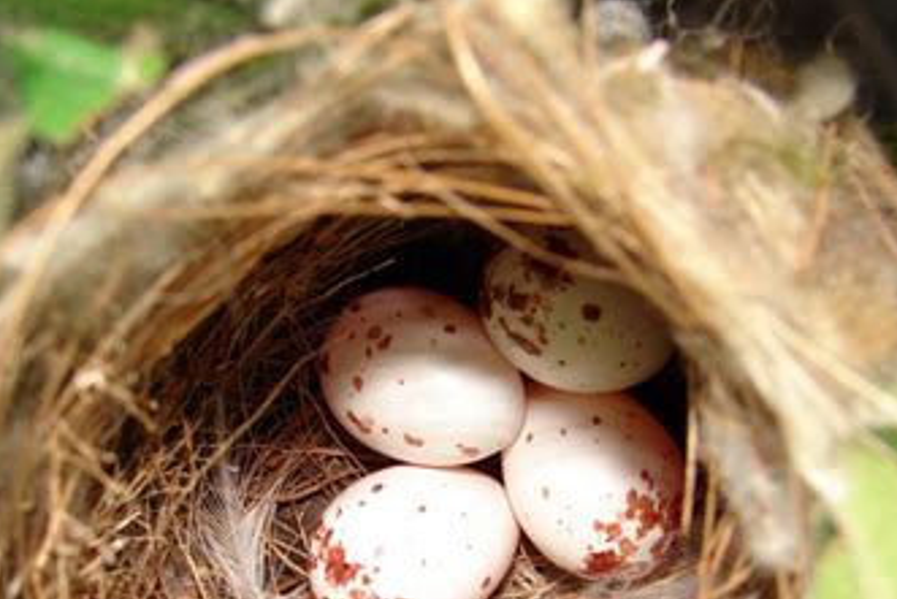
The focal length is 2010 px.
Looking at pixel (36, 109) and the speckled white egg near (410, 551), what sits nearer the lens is pixel (36, 109).
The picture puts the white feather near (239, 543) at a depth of 15.2cm.
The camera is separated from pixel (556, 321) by 13.6cm.
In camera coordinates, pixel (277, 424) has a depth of 15.4cm.
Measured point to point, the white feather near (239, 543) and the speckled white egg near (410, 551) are 1.6cm apart.
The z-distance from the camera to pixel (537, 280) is 13.5cm.
